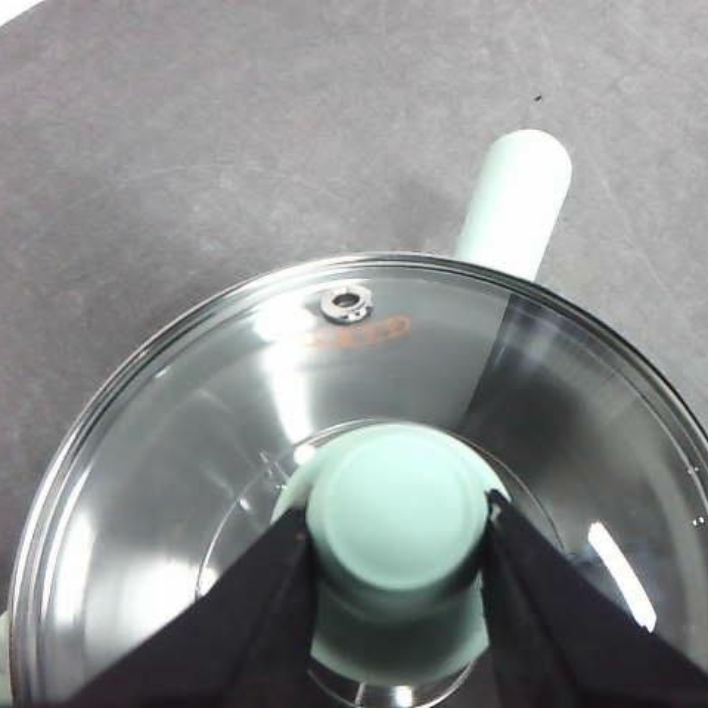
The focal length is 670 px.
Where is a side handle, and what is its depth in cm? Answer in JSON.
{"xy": [516, 198], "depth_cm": 22.2}
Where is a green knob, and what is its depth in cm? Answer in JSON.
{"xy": [400, 518], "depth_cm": 10.6}
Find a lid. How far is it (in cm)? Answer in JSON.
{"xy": [180, 443], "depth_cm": 16.8}
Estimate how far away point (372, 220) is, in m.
0.364
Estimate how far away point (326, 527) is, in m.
0.105
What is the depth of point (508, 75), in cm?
41.6
